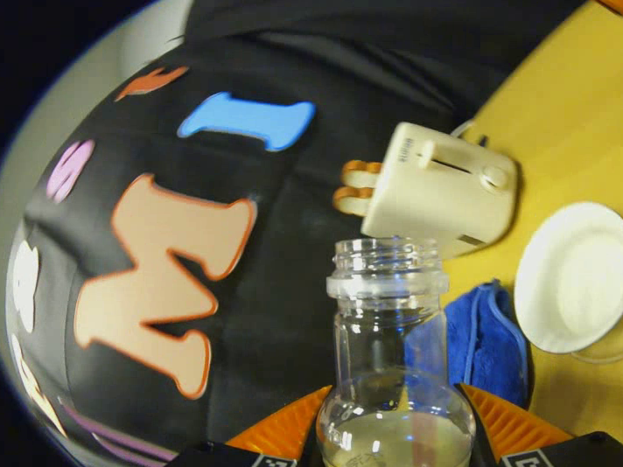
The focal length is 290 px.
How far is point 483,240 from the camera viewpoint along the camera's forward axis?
277mm

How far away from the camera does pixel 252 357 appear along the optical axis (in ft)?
1.374

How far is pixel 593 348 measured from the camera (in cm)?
9.6

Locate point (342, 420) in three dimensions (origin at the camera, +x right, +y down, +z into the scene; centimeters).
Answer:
(0.6, 7.7, 8.1)

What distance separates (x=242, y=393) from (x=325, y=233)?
351mm

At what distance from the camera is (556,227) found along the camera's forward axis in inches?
5.49

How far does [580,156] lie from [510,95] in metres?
0.312

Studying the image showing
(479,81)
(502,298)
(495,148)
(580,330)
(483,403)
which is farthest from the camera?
(479,81)

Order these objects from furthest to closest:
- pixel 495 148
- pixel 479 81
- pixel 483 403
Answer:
pixel 479 81
pixel 495 148
pixel 483 403

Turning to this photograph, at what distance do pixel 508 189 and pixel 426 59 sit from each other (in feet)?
1.442

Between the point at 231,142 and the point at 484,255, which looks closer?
the point at 484,255

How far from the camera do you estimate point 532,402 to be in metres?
0.128

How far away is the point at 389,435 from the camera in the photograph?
6.9 cm

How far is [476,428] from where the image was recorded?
0.067m

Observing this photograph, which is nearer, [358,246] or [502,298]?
[358,246]

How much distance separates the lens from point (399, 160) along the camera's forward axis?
274 mm

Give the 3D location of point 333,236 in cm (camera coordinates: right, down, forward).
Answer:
(3.7, 0.6, 47.0)

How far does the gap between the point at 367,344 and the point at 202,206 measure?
0.462 meters

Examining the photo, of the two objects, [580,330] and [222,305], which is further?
[222,305]

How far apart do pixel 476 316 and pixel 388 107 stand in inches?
21.46

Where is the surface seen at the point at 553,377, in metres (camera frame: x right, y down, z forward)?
(0.173, 0.120, 0.122)

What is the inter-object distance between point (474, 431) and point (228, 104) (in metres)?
0.716

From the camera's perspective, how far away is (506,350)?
172 millimetres
